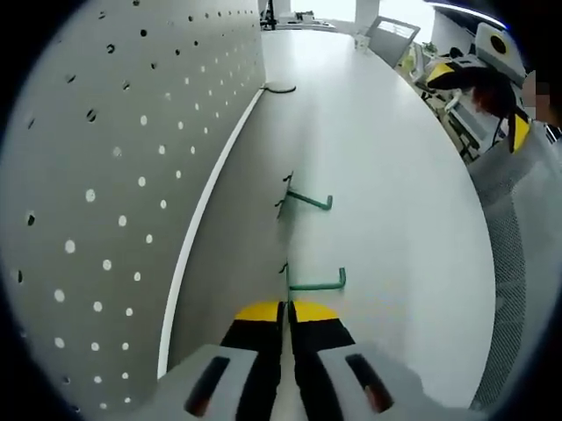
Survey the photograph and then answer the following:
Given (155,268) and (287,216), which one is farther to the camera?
(287,216)

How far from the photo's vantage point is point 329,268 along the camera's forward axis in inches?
5.23

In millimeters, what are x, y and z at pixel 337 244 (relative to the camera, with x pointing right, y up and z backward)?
(43, -24, -142)

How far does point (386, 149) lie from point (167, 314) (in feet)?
0.93

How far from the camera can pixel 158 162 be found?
0.314 feet

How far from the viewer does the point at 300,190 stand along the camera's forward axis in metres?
0.17

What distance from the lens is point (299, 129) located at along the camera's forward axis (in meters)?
0.21

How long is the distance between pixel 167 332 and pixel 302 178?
18.5 centimetres

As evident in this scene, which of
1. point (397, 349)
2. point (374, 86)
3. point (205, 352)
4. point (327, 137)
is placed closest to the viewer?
point (205, 352)

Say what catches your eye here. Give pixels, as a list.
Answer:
- mesh chair (518, 237)
- upright white pegboard (105, 175)
- black cable (280, 91)

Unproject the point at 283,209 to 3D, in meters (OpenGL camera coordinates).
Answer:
(0.000, 0.004, -0.159)

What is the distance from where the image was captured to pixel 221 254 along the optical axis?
142mm

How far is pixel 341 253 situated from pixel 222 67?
207mm

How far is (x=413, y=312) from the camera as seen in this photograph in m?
0.11

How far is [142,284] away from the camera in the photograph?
0.288 feet

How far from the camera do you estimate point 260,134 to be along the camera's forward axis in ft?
0.69

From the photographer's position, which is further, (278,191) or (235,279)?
(278,191)

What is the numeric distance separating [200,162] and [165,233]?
0.228ft
